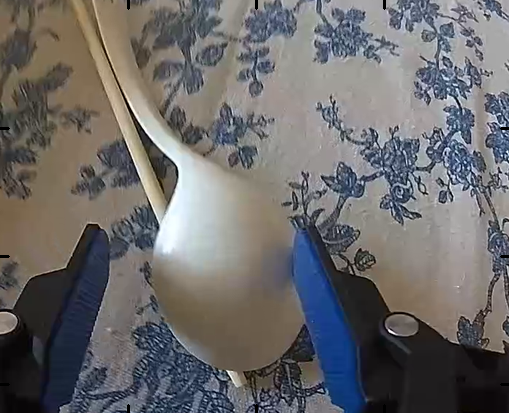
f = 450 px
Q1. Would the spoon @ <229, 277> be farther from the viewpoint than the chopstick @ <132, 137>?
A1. no

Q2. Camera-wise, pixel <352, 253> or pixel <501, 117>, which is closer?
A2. Closer: pixel <352, 253>

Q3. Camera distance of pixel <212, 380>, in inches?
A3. The camera is 5.2 inches from pixel <212, 380>.

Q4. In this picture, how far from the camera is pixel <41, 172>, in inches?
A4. Approximately 5.7 inches.

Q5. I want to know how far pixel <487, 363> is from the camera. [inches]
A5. I'd estimate 3.1 inches.

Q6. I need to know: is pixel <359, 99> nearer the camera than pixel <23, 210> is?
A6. no

